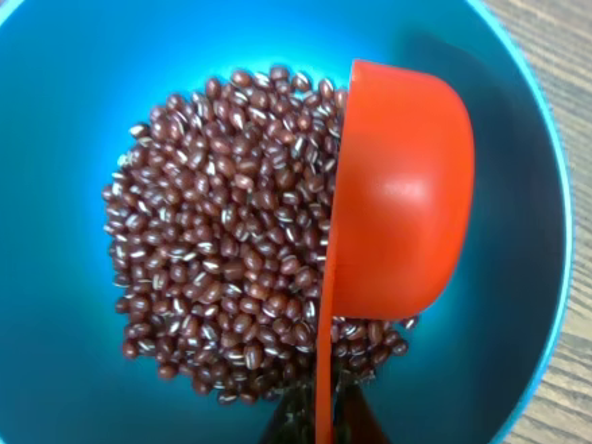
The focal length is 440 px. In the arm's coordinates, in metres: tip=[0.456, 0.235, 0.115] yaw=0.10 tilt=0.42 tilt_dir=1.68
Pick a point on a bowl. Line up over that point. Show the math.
Bowl: pixel (70, 65)
Spot straight below the gripper: (335, 335)
Offset right in the picture: about -0.079 m
Offset up in the picture: about 0.085 m
Picture right, in the arm's axes = (cos(yaw), sin(yaw)) = (cos(0.10), sin(0.10)) = (0.995, 0.100)
Picture up, in the arm's axes = (-sin(yaw), cos(yaw)) = (-0.100, 0.995)
Move = offset right * picture right + offset up * picture up = -0.079 * (0.995, 0.100) + 0.085 * (-0.100, 0.995) = (-0.087, 0.077) m
Goal = tip + move = (0.456, 0.235) + (-0.087, 0.077) = (0.369, 0.312) m
Length of the move = sqrt((-0.087)^2 + 0.077^2) = 0.116 m
Already lined up (within 0.02 m)? 0.116 >= 0.02, so no
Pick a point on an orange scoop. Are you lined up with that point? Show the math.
Orange scoop: pixel (402, 196)
Spot straight below the gripper: (335, 335)
Offset right in the picture: about 0.016 m
Offset up in the picture: about 0.045 m
Picture right, in the arm's axes = (cos(yaw), sin(yaw)) = (cos(0.10), sin(0.10)) = (0.995, 0.100)
Picture up, in the arm's axes = (-sin(yaw), cos(yaw)) = (-0.100, 0.995)
Move = offset right * picture right + offset up * picture up = 0.016 * (0.995, 0.100) + 0.045 * (-0.100, 0.995) = (0.011, 0.046) m
Goal = tip + move = (0.456, 0.235) + (0.011, 0.046) = (0.467, 0.281) m
Length of the move = sqrt(0.011^2 + 0.046^2) = 0.047 m
Lined up (within 0.02 m)? 0.047 >= 0.02, so no
